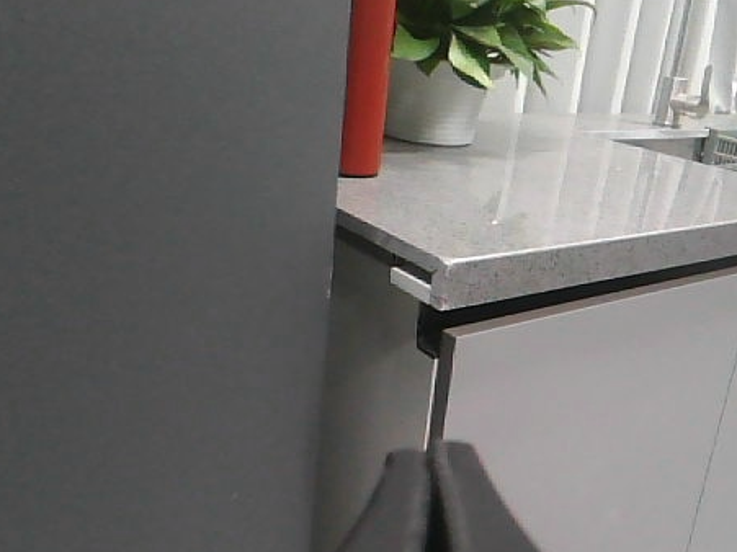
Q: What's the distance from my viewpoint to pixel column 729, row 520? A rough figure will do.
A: Approx. 109 cm
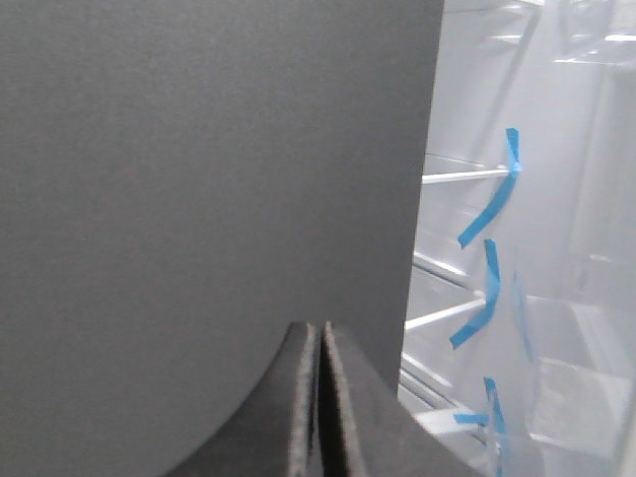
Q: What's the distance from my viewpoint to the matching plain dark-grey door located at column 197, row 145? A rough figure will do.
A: Approx. 33 cm
